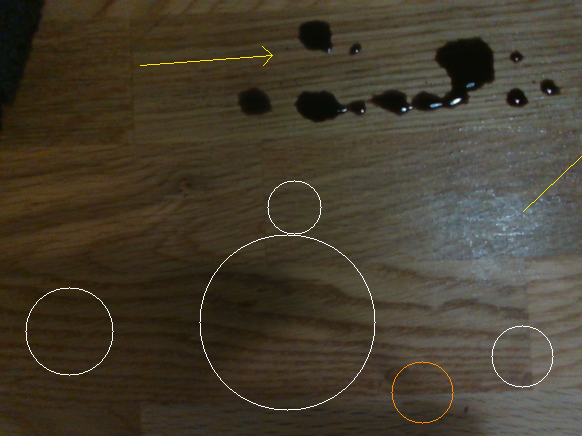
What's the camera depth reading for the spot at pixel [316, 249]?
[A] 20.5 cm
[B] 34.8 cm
A
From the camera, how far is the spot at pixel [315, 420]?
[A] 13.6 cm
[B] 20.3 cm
B
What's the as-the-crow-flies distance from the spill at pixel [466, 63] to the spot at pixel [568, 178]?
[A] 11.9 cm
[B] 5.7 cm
B
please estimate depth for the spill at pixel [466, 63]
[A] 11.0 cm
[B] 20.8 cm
B
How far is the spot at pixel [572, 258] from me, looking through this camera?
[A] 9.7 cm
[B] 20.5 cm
B
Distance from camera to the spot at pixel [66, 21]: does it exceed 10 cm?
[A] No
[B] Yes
B
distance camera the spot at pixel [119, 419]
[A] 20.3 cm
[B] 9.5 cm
A
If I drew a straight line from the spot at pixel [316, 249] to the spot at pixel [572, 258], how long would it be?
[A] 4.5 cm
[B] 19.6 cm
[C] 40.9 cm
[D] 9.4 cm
D
